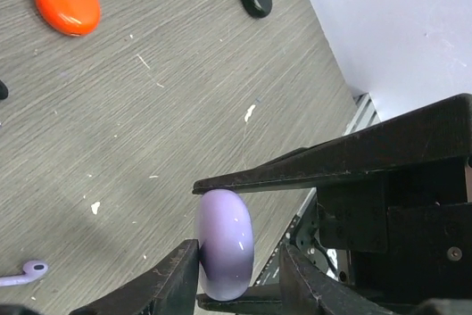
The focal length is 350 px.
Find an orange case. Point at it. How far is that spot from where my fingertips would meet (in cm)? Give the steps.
Where the fingertips would meet: at (237, 248), depth ≈ 14.9 cm
Orange case: at (73, 14), depth ≈ 27.6 cm
Ahead = object depth - fingertip depth = 27.6 - 14.9 = 12.7 cm
Right of the fingertips ≈ -13.3 cm
Down from the fingertips ≈ -17.2 cm
Straight-line distance = √(ahead² + right² + down²) = √(12.7² + (-13.3)² + (-17.2)²) = 25.2 cm
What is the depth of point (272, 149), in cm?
46.9
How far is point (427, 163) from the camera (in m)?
0.134
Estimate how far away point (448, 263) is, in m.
0.140
